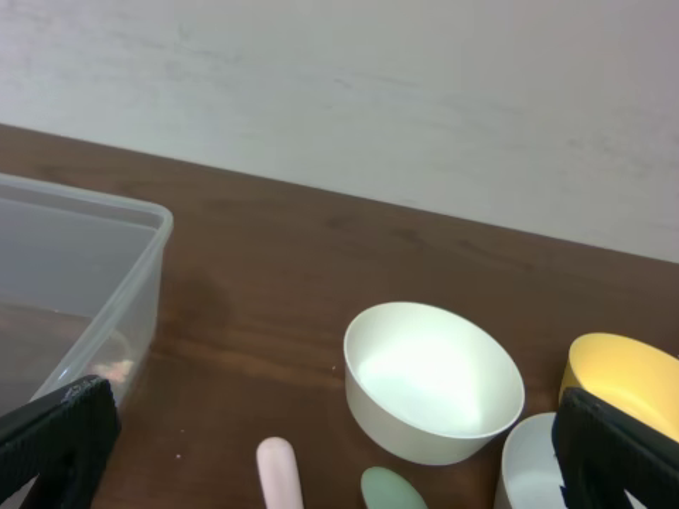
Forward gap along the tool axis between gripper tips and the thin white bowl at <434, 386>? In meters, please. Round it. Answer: About 0.20 m along the axis.
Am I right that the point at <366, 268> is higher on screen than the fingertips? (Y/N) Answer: Y.
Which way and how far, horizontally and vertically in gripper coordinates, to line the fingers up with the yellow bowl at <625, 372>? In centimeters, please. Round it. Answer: Move 24 cm right and 17 cm down.
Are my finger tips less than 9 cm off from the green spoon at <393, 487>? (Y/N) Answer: N
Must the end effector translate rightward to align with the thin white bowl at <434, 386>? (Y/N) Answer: Y
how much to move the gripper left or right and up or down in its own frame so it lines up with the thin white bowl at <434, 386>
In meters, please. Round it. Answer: Move 0.08 m right and 0.16 m down.
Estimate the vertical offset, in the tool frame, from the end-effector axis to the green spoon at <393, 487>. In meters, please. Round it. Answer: Go 0.16 m down.
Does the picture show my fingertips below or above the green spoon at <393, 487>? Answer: In the picture, the fingertips are above the green spoon at <393, 487>.
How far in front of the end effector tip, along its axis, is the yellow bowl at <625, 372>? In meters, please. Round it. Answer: I'd say 0.22 m.
